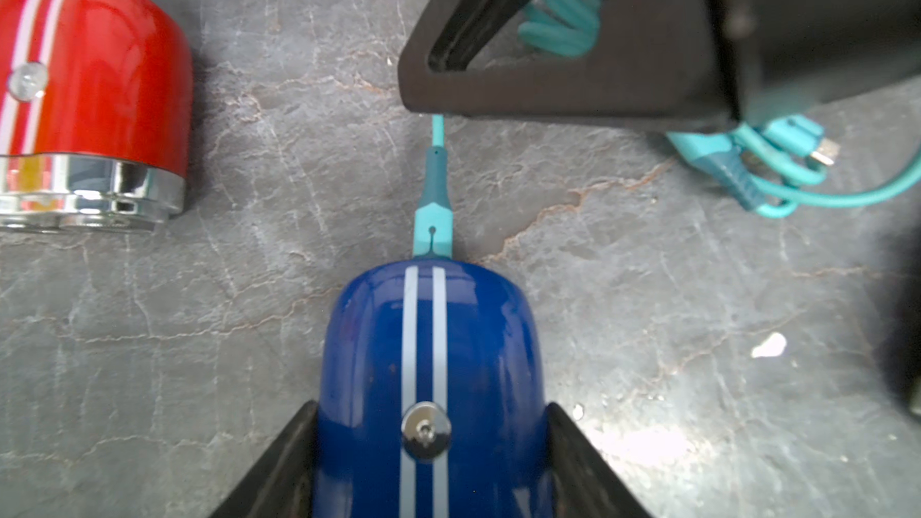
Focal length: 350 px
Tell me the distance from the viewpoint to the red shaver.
about 9.0 cm
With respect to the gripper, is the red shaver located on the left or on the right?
left
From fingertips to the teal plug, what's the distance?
about 4.8 cm
